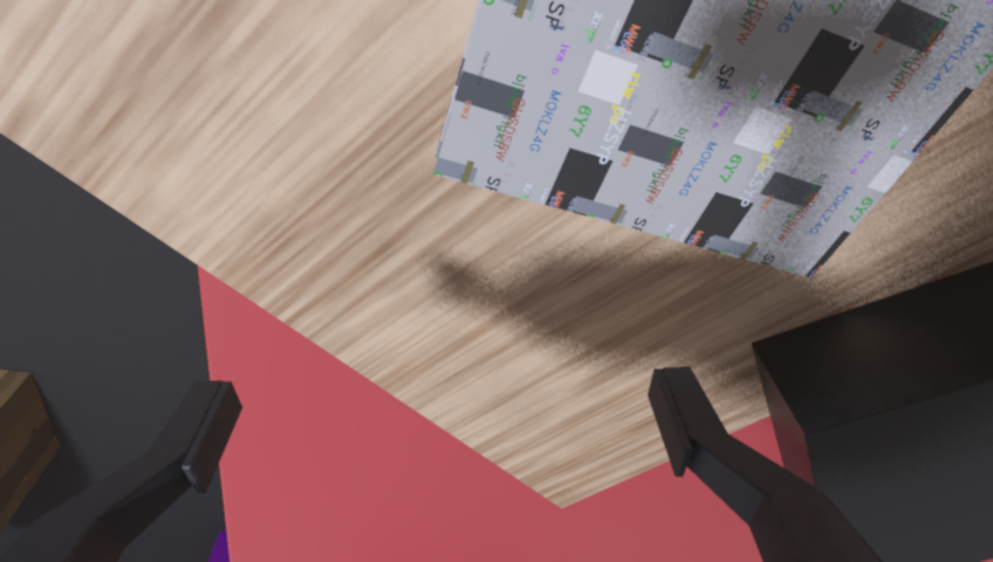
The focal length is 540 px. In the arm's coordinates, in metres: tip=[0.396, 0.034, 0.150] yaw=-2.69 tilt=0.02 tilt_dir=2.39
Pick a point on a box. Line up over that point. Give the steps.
Box: pixel (895, 416)
Spot straight below the gripper: (453, 196)
Offset right in the picture ≈ 0.187 m
Offset up in the picture ≈ -0.081 m
Picture right, in the arm's axes = (cos(yaw), sin(yaw)) = (cos(-2.69), sin(-2.69)) = (-0.900, -0.436)
Picture up, in the arm's axes = (-sin(yaw), cos(yaw)) = (0.436, -0.900)
Move = offset right × picture right + offset up × picture up = 0.187 × (-0.900, -0.436) + (-0.081) × (0.436, -0.900) = (-0.204, -0.009) m
Goal = tip + move = (0.396, 0.034) + (-0.204, -0.009) = (0.192, 0.025) m
Length of the move = √((-0.204)² + (-0.009)²) = 0.204 m
Lined up to begin with (within 0.02 m)? 0.204 ≥ 0.02, so no
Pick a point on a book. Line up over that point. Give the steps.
Book: pixel (711, 111)
Spot straight below the gripper: (453, 196)
Offset right in the picture ≈ 0.093 m
Offset up in the picture ≈ 0.040 m
Picture right, in the arm's axes = (cos(yaw), sin(yaw)) = (cos(-2.69), sin(-2.69)) = (-0.900, -0.436)
Picture up, in the arm's axes = (-sin(yaw), cos(yaw)) = (0.436, -0.900)
Move = offset right × picture right + offset up × picture up = 0.093 × (-0.900, -0.436) + 0.040 × (0.436, -0.900) = (-0.066, -0.077) m
Goal = tip + move = (0.396, 0.034) + (-0.066, -0.077) = (0.330, -0.043) m
Length of the move = √((-0.066)² + (-0.077)²) = 0.101 m
Lined up to begin with (within 0.02 m)? 0.101 ≥ 0.02, so no
